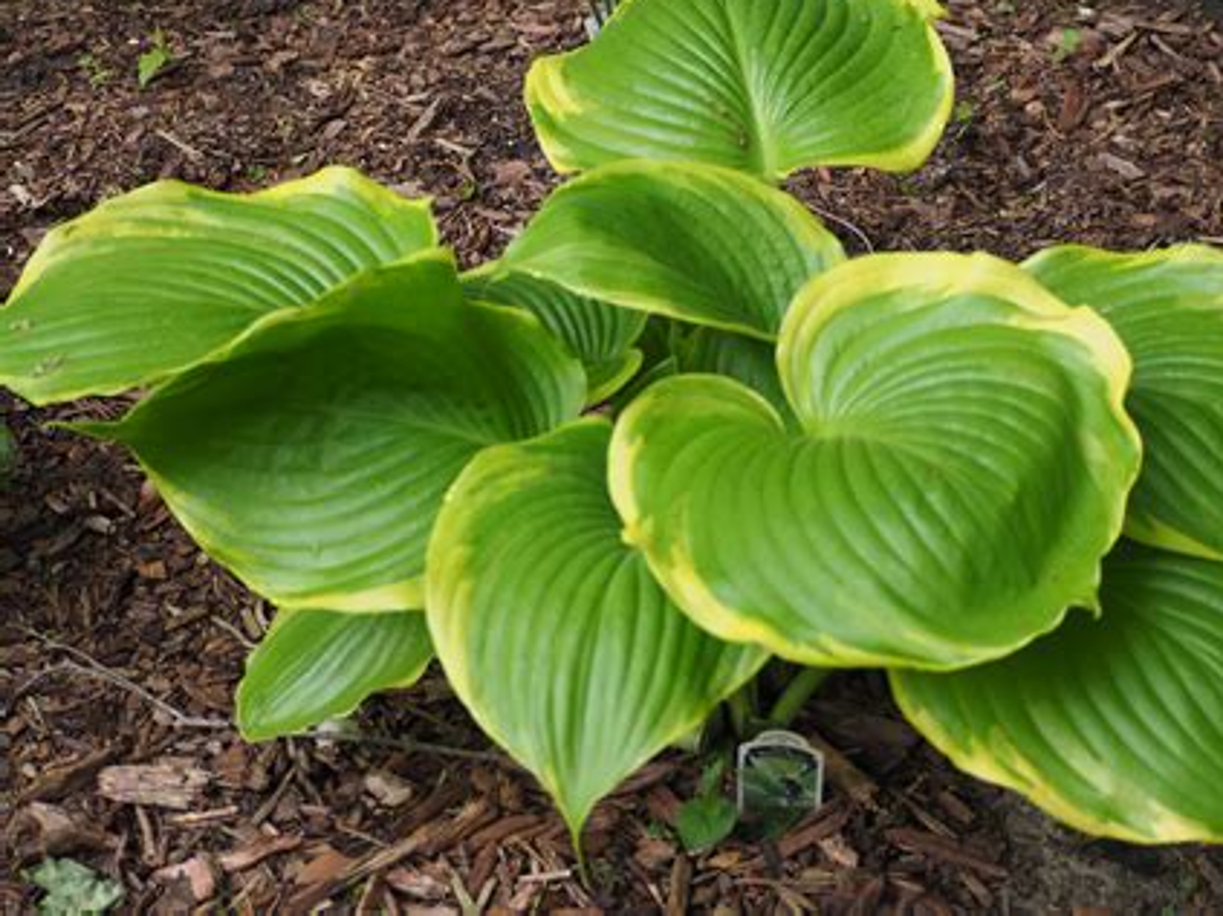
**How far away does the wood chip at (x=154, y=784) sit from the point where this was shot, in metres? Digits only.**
1.312

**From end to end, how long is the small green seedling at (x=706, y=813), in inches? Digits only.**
2.0

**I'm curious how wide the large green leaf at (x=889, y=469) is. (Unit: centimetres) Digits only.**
23.0

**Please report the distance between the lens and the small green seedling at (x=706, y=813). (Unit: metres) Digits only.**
1.266

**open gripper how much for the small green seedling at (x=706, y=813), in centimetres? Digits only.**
3.0

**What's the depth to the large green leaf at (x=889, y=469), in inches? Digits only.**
41.7

